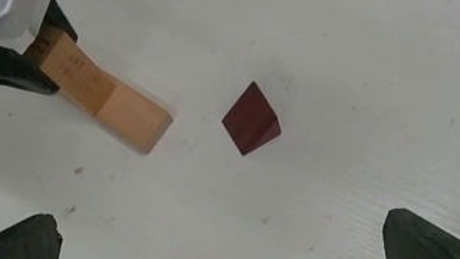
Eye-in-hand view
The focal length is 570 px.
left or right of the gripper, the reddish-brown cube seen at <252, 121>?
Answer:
right
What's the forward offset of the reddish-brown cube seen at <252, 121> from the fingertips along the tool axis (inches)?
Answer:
6 inches
